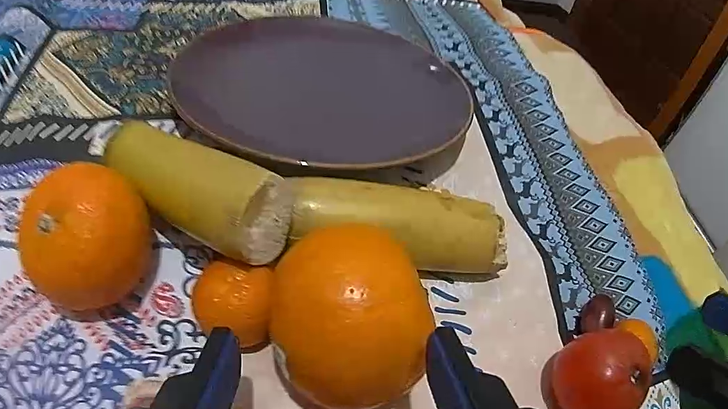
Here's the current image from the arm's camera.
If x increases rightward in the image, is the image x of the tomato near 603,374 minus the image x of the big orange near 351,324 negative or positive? positive
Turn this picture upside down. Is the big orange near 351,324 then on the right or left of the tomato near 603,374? right
